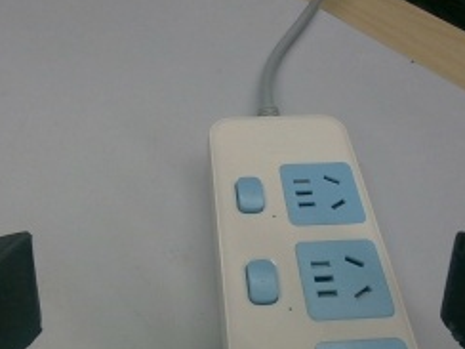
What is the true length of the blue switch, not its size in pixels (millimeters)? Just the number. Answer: 18
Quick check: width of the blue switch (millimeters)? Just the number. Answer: 12
